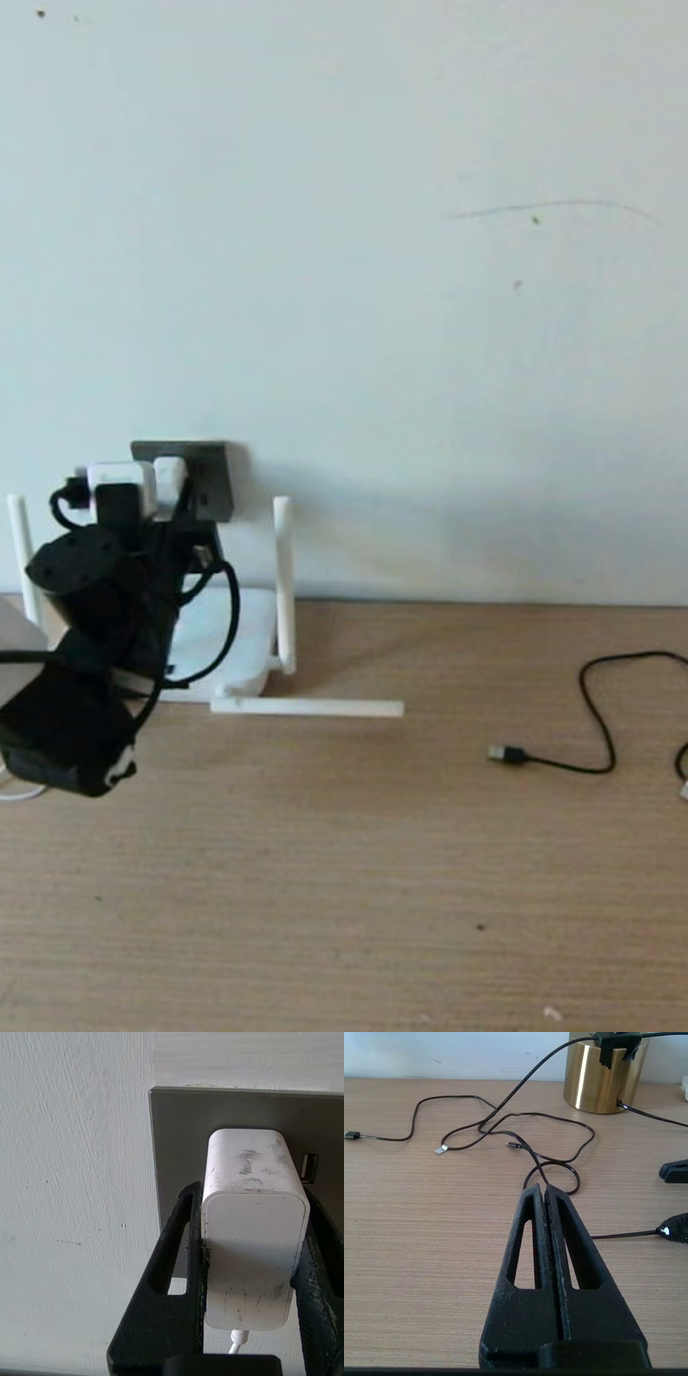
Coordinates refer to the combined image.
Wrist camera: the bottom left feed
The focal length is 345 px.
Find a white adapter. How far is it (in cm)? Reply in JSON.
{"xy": [253, 1225], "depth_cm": 9.6}
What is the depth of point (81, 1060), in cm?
13.2
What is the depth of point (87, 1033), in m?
0.127
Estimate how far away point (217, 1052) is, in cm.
12.8
